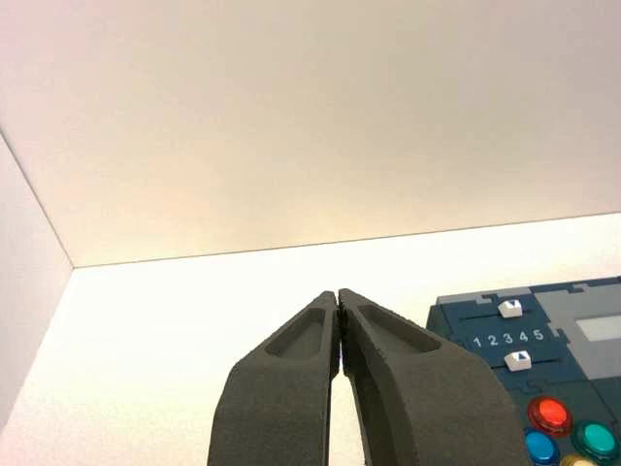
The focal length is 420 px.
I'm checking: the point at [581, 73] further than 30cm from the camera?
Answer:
Yes
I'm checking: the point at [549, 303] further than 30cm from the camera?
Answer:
Yes
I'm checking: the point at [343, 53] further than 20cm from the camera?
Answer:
Yes
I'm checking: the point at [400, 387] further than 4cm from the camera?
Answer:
Yes
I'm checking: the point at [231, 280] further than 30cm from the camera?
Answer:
Yes
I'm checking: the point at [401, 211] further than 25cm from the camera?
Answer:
Yes
